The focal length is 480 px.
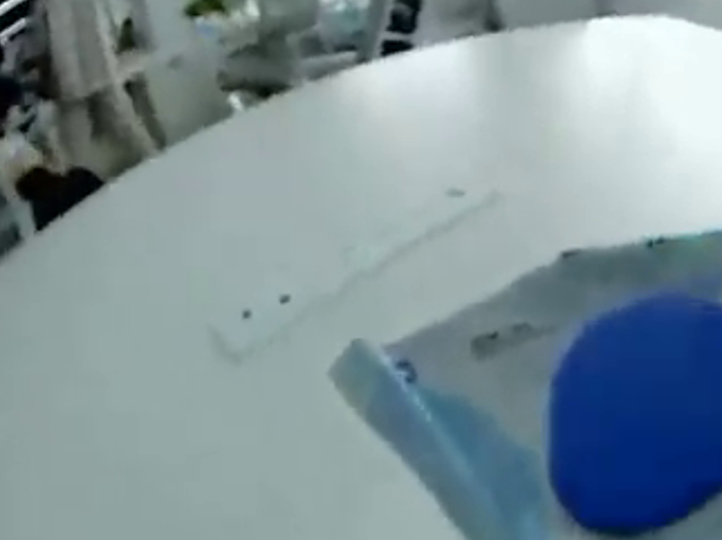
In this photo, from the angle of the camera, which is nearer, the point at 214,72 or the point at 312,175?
the point at 312,175

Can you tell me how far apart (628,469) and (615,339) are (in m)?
0.05

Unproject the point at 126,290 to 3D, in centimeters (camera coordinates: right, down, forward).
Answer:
(-25.5, 0.8, 47.0)

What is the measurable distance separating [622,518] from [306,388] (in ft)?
0.74

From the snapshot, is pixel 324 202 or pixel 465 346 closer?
pixel 465 346

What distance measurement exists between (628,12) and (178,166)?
2.32 meters

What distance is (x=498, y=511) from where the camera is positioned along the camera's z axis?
114 millimetres

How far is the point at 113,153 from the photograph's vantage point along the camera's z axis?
2.39 metres

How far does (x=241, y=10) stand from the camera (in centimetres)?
284.1

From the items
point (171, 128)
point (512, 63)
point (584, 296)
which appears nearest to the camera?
point (584, 296)

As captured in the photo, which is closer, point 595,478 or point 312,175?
point 595,478

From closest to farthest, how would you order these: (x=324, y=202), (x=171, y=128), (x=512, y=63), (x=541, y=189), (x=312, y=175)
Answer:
(x=541, y=189), (x=324, y=202), (x=312, y=175), (x=512, y=63), (x=171, y=128)

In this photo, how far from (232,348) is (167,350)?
0.224 ft

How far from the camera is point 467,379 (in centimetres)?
15.3

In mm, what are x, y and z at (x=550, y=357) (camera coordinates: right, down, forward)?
(65, 29, 152)

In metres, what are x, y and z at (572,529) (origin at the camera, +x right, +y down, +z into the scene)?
(0.064, 0.081, 0.122)

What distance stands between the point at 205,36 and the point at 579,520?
129.23 inches

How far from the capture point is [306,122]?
72.5 cm

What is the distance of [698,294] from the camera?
0.497 ft

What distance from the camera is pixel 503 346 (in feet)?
0.52

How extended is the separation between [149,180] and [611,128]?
2.228 feet

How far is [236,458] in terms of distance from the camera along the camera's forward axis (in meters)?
0.28

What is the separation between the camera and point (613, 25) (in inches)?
46.36
